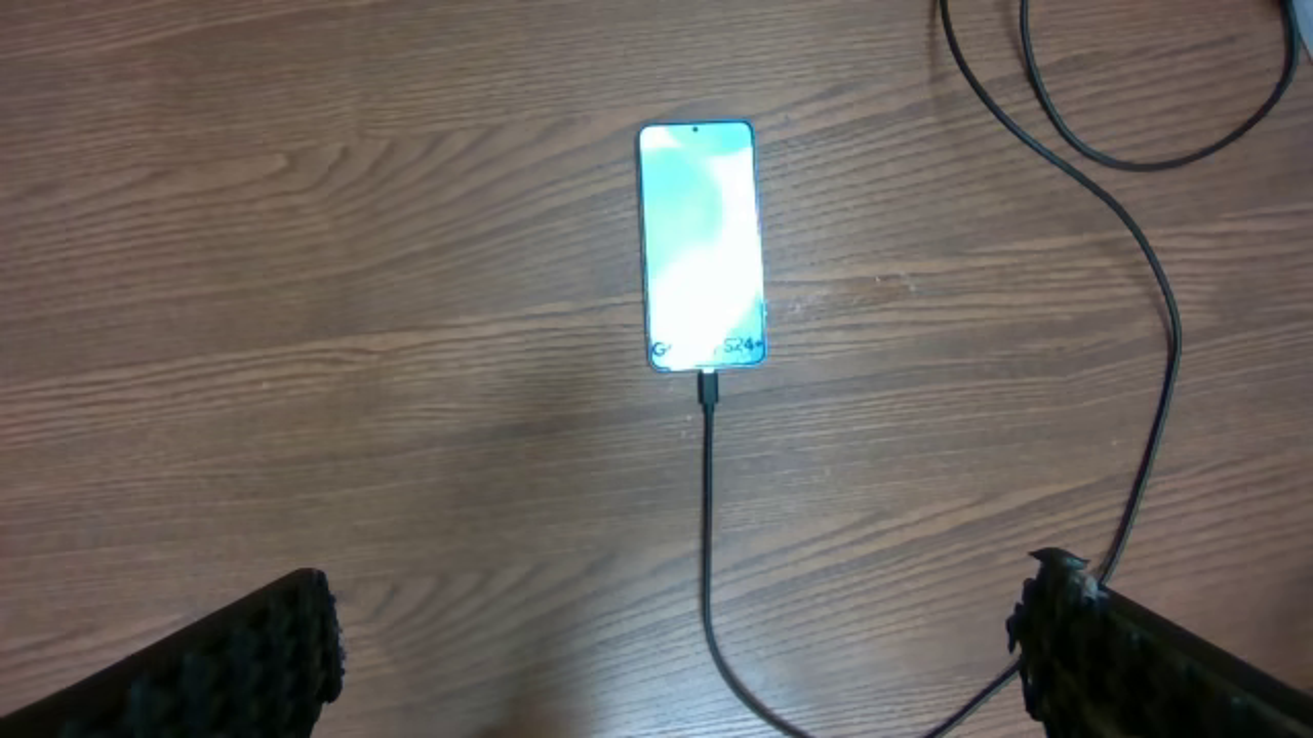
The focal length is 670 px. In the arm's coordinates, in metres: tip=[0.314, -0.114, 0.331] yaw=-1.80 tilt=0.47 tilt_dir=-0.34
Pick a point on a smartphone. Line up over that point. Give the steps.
Smartphone: pixel (700, 212)
Going straight down, the gripper lands at: (626, 428)
Error right in the image ≈ 0.045 m
Error up in the image ≈ 0.139 m
Image right, in the arm's axes = (cos(yaw), sin(yaw)) = (cos(-1.80), sin(-1.80)) = (-0.227, -0.974)
Image up, in the arm's axes = (-sin(yaw), cos(yaw)) = (0.974, -0.227)
Move = error right * image right + error up * image up = 0.045 * (-0.227, -0.974) + 0.139 * (0.974, -0.227) = (0.125, -0.075) m
Goal = tip + move = (0.314, -0.114) + (0.125, -0.075) = (0.439, -0.189) m
Length of the move = sqrt(0.125^2 + (-0.075)^2) = 0.146 m
Lined up already (within 0.02 m)? 0.146 >= 0.02, so no
